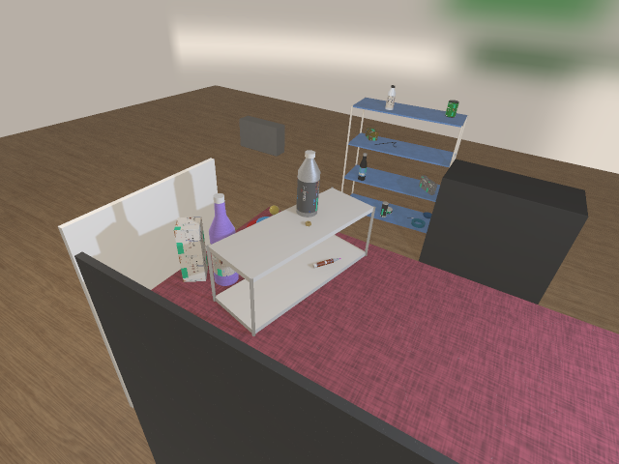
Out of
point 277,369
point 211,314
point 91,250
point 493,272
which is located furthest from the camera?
point 493,272

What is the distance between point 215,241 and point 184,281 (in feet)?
0.67

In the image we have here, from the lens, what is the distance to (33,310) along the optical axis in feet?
6.97

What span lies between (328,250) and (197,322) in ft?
2.14

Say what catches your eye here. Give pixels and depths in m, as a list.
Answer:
- bottle (219,234): 1.033 m
- box (191,248): 1.076 m

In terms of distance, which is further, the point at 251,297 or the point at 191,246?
the point at 191,246

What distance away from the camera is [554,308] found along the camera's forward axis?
7.804ft

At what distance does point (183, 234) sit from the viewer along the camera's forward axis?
1044 millimetres

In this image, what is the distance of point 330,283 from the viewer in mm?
1176

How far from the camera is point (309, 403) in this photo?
0.63m

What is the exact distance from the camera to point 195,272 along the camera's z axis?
44.36 inches

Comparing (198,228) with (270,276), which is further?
(270,276)

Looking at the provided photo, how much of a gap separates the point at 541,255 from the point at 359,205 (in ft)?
5.37

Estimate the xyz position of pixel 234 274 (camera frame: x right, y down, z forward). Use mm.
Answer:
(-234, 131, 1133)

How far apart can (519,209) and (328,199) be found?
1.52 m

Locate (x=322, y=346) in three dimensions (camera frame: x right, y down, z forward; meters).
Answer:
(0.035, 0.306, 0.970)

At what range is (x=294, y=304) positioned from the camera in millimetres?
1080

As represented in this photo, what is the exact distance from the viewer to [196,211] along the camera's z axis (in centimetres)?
161.9
